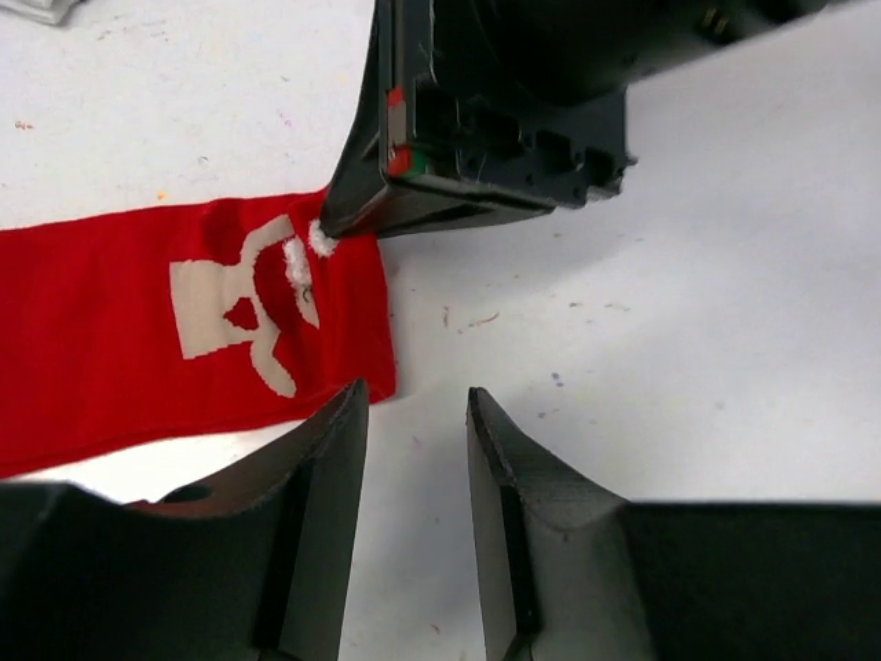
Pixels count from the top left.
Q1. Report fingertip-to-red fabric sock range.
A: 0.049 m B: 0.096 m
A1. B

